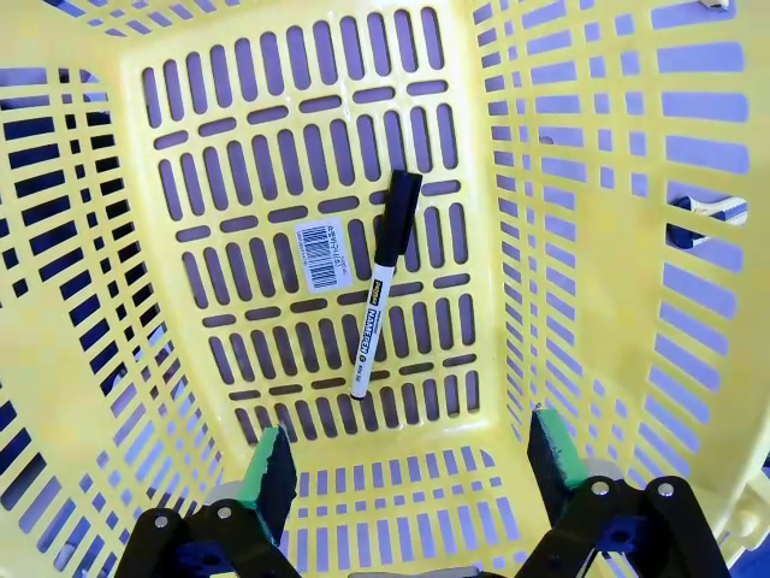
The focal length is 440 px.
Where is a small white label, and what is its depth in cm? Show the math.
Location: (321, 241)
Endpoints: (317, 221), (331, 289)
Size in pixels = sqrt((331 - 317)^2 + (289 - 221)^2) = 69 px
True size: about 3.9 cm
Depth = focal length * true size / size in pixels = 440 * 3.9 / 69 = 24.9 cm
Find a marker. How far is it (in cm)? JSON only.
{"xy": [404, 183], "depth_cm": 21.1}
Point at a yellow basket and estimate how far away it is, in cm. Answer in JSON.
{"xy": [181, 131], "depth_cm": 20.5}
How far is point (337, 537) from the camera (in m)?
0.229
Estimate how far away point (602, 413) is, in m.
0.158
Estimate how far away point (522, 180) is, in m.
0.189
